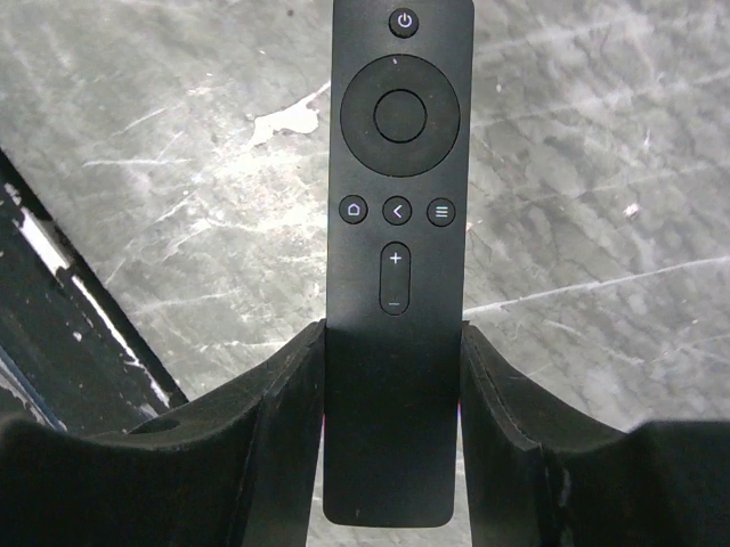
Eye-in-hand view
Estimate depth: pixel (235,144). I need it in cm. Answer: 22.6 cm
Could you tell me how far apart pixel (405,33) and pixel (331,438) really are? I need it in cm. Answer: 11.0 cm
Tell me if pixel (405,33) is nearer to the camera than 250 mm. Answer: yes
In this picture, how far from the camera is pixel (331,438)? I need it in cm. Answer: 13.8 cm
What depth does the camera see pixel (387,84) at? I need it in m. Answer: 0.129 m
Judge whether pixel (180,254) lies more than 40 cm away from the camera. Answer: no
